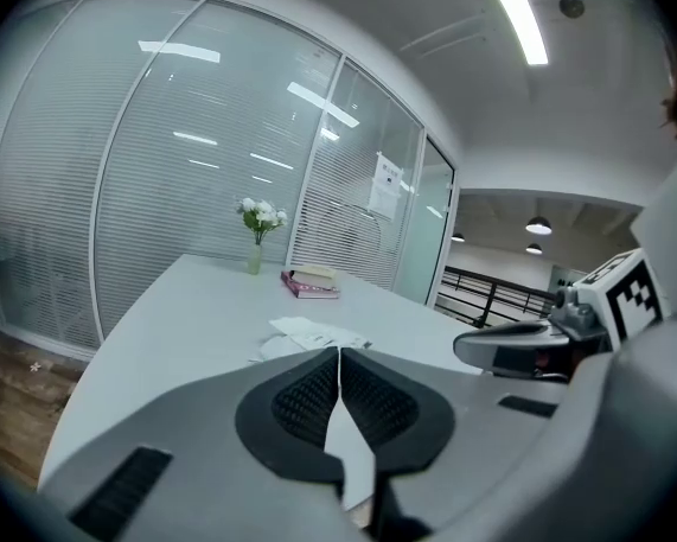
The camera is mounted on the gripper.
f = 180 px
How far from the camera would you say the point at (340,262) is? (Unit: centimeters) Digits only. 130.0
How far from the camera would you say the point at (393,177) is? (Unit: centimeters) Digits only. 139.8
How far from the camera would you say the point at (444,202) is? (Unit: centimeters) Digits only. 212.0
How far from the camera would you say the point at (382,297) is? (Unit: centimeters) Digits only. 82.9
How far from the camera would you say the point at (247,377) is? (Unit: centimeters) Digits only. 6.5
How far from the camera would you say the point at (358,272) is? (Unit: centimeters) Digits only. 142.8
